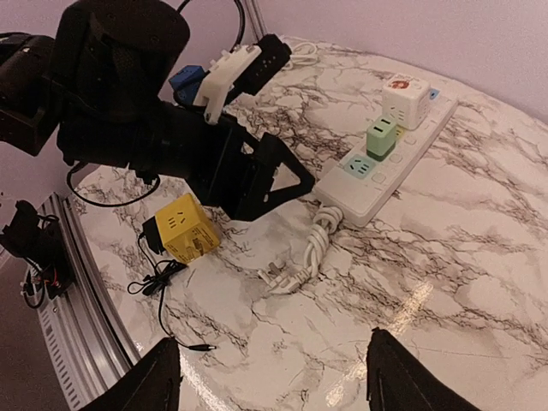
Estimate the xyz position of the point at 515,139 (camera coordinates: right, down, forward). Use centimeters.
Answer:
(40.4, -10.4, 35.4)

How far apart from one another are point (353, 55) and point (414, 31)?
0.161 metres

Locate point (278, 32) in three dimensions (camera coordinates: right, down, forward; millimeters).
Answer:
(34, -492, 760)

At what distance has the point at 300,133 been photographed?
1.578 ft

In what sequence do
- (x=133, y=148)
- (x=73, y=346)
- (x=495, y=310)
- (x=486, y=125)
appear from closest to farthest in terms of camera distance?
1. (x=133, y=148)
2. (x=495, y=310)
3. (x=73, y=346)
4. (x=486, y=125)

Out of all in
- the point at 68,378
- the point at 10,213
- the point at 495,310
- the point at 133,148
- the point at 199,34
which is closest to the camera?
the point at 133,148

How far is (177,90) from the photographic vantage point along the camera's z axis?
539 mm

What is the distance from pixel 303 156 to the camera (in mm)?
448

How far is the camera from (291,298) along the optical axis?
325mm

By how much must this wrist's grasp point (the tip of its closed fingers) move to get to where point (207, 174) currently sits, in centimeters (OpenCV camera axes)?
(-4.6, -7.3, 12.5)

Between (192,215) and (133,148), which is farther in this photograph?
(192,215)

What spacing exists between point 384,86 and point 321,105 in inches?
6.38

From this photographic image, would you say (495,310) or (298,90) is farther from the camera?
(298,90)

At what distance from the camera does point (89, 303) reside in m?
0.391

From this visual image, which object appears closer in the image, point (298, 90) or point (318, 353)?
point (318, 353)

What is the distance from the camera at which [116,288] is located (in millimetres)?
395

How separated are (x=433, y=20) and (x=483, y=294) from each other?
47.8 cm

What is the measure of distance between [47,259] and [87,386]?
0.254m

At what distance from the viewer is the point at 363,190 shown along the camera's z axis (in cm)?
34.6

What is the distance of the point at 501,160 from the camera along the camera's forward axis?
342mm

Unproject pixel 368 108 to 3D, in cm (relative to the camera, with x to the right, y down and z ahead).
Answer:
(17.7, -16.5, 47.6)

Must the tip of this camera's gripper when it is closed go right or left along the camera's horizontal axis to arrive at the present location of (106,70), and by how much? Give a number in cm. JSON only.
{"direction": "left", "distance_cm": 8.5}

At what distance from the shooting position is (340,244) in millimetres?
347

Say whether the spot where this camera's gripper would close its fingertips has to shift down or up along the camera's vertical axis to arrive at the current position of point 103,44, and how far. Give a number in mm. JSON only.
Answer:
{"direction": "up", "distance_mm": 130}

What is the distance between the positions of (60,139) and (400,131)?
40.1 cm

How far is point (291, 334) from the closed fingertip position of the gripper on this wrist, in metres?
0.227

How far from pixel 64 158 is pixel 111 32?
0.380 ft
